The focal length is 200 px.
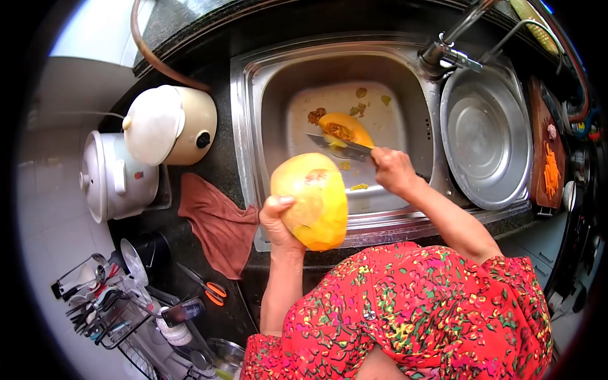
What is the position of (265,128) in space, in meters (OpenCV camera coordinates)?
(-0.105, -0.138, 0.404)

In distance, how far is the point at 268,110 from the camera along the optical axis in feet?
1.347

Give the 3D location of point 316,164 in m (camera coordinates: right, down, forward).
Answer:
(0.004, -0.036, 0.255)

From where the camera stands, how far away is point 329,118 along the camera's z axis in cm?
46.7

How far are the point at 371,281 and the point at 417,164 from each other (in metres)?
0.390

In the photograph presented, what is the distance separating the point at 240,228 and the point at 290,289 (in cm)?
19.2

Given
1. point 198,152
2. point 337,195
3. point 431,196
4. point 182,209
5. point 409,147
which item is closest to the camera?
point 337,195

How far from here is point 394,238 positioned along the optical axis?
367 millimetres

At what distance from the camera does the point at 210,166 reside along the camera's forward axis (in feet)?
1.325

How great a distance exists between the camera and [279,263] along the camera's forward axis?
270 mm

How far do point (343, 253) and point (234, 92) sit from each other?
0.418 metres

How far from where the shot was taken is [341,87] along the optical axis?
48.4 cm

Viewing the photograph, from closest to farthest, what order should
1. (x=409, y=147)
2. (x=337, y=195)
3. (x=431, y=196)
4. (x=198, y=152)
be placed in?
1. (x=337, y=195)
2. (x=431, y=196)
3. (x=198, y=152)
4. (x=409, y=147)

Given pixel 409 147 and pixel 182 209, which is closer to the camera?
pixel 182 209

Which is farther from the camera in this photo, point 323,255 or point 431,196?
point 323,255

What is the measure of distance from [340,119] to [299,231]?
34.1cm

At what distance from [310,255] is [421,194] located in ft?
0.813

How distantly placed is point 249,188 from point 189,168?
0.191 meters

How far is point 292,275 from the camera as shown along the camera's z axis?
0.914 ft

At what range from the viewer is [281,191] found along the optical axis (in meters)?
0.243

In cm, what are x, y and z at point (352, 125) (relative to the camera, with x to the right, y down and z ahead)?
(10.1, -17.2, 47.7)

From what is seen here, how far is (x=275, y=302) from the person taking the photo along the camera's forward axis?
27.8 centimetres
